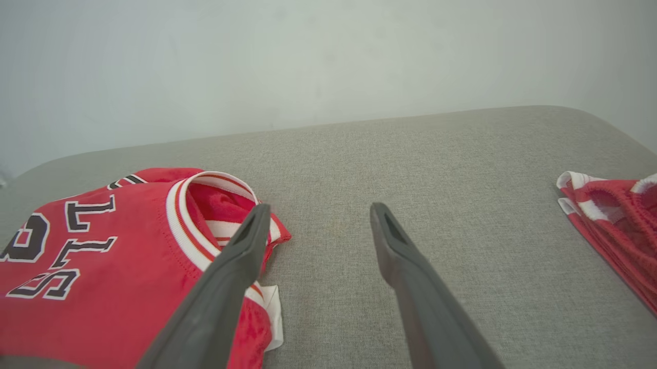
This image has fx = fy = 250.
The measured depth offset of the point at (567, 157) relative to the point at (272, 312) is 0.085 m.
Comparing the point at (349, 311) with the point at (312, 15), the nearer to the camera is the point at (349, 311).
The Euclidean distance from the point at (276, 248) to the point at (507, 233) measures 0.188 m.
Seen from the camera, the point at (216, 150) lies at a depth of 0.362 m.
